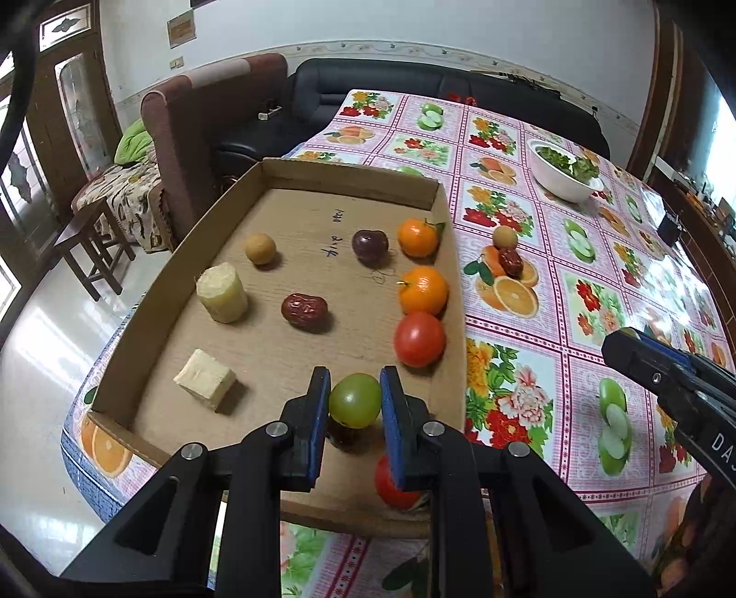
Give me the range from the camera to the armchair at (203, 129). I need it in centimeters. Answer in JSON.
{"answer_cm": 98.8}
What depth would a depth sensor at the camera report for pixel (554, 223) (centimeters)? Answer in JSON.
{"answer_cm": 29.9}
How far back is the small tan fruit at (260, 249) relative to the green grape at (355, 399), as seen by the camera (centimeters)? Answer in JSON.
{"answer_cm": 10.3}
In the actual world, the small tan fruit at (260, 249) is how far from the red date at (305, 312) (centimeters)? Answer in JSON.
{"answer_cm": 7.3}
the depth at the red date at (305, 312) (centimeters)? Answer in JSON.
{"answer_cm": 18.0}
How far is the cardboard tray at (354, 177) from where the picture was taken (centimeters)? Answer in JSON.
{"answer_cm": 28.7}
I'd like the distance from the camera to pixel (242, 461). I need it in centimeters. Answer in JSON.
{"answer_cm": 6.4}
